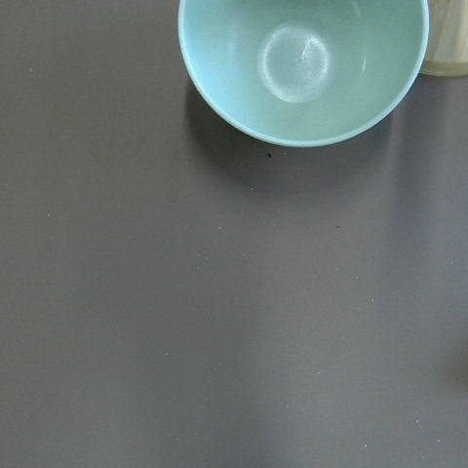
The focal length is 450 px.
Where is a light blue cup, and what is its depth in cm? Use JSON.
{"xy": [297, 72], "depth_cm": 29.3}
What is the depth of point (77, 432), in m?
0.301
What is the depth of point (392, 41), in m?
0.266
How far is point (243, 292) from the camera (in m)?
0.300
